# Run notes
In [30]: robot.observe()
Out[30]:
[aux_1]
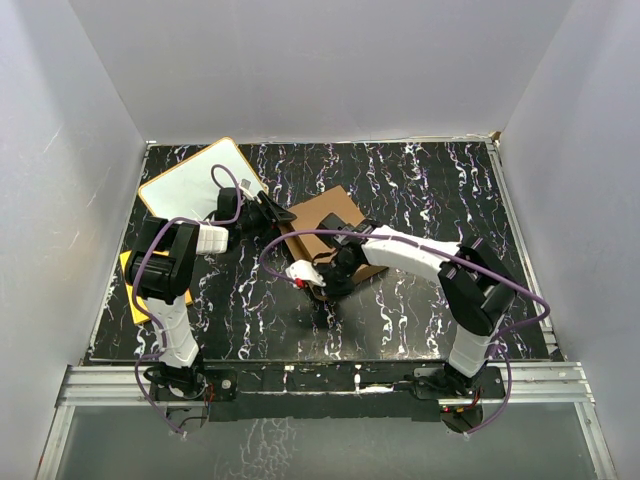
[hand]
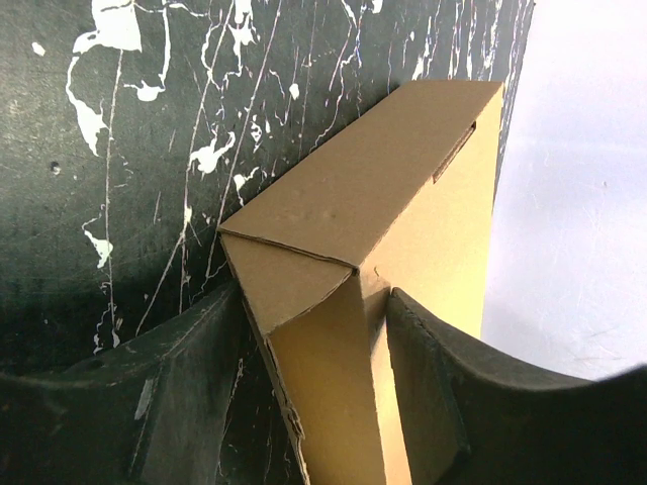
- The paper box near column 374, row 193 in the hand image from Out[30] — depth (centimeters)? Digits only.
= 14.8
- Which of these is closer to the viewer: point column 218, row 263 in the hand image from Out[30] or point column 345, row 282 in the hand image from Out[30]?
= point column 345, row 282 in the hand image from Out[30]
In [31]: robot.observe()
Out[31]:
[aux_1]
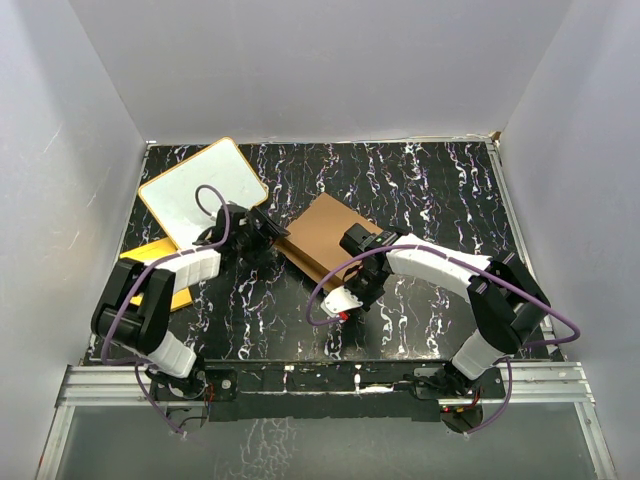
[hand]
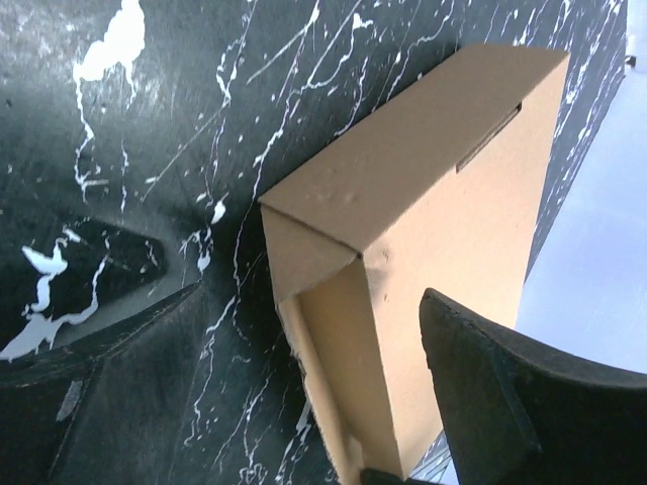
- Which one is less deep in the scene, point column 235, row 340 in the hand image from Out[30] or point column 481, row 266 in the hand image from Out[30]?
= point column 235, row 340 in the hand image from Out[30]
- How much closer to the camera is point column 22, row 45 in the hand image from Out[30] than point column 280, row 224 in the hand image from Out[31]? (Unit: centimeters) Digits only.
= 7.3
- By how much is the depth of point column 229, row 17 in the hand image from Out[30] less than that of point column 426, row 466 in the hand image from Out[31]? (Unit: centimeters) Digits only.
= 52.1
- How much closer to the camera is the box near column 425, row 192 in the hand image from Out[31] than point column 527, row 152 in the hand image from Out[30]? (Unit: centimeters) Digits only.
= 53.0
